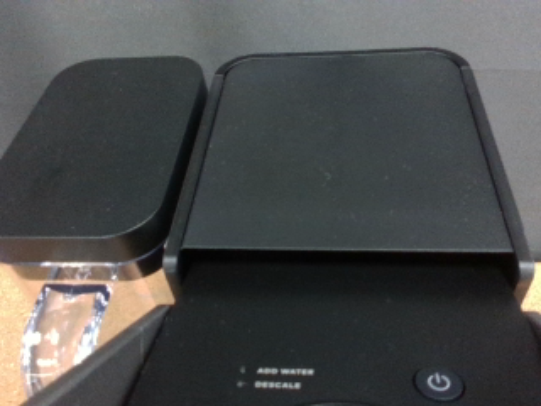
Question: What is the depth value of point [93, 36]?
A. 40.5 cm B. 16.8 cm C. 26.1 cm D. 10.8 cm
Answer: A

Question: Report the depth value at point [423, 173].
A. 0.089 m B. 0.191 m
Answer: B

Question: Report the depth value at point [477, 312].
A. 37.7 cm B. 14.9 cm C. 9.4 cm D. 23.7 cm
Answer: B

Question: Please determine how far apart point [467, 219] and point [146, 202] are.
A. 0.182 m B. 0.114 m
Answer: B

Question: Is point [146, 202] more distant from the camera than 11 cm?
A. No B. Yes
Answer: B

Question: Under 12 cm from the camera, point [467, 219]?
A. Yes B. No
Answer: B

